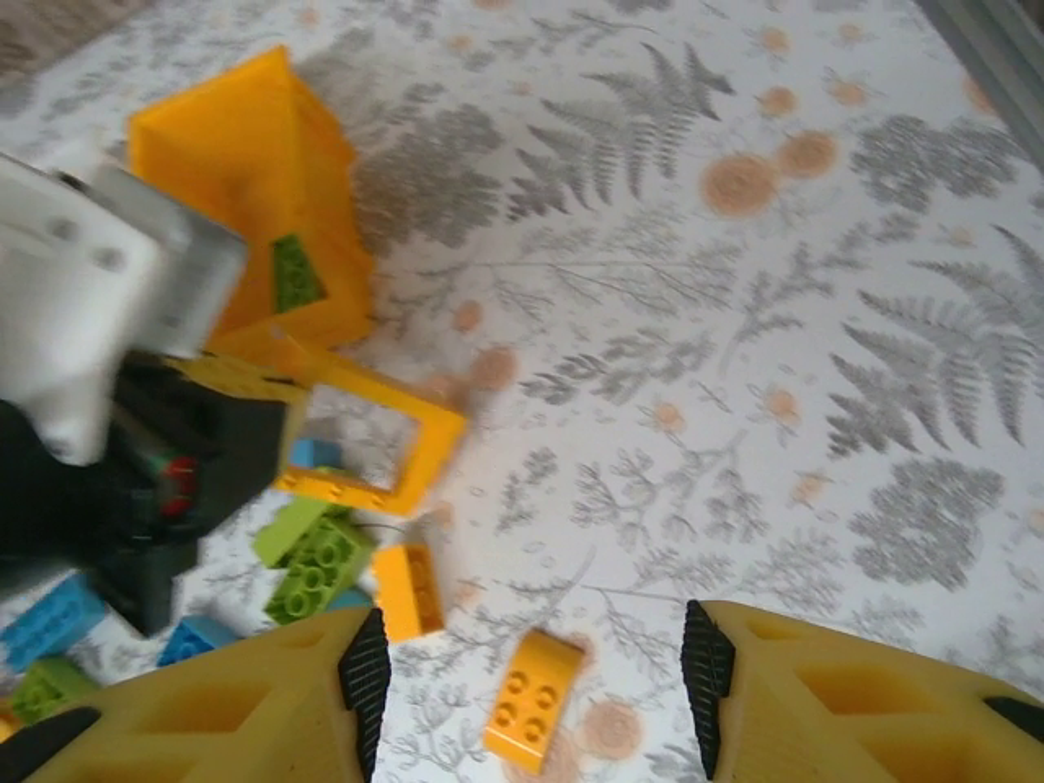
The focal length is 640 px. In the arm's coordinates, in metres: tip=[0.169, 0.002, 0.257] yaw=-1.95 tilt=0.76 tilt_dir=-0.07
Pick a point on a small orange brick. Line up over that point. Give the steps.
Small orange brick: pixel (535, 705)
Spot straight below the gripper: (668, 587)
Offset right in the image ≈ -0.067 m
Offset up in the image ≈ -0.054 m
Image right, in the arm's axes = (cos(yaw), sin(yaw)) = (cos(-1.95), sin(-1.95)) = (-0.370, -0.929)
Image up, in the arm's axes = (-sin(yaw), cos(yaw)) = (0.929, -0.370)
Move = offset right * image right + offset up * image up = -0.067 * (-0.370, -0.929) + (-0.054) * (0.929, -0.370) = (-0.025, 0.082) m
Goal = tip + move = (0.169, 0.002) + (-0.025, 0.082) = (0.144, 0.084) m
Length of the move = sqrt((-0.025)^2 + 0.082^2) = 0.086 m
Lined up already (within 0.02 m)? 0.086 >= 0.02, so no
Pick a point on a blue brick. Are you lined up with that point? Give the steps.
Blue brick: pixel (57, 617)
Spot straight below the gripper: (668, 587)
Offset right in the image ≈ -0.380 m
Offset up in the image ≈ -0.013 m
Image right, in the arm's axes = (cos(yaw), sin(yaw)) = (cos(-1.95), sin(-1.95)) = (-0.370, -0.929)
Image up, in the arm's axes = (-sin(yaw), cos(yaw)) = (0.929, -0.370)
Move = offset right * image right + offset up * image up = -0.380 * (-0.370, -0.929) + (-0.013) * (0.929, -0.370) = (0.129, 0.358) m
Goal = tip + move = (0.169, 0.002) + (0.129, 0.358) = (0.298, 0.360) m
Length of the move = sqrt(0.129^2 + 0.358^2) = 0.381 m
Lined up (within 0.02 m)? 0.381 >= 0.02, so no
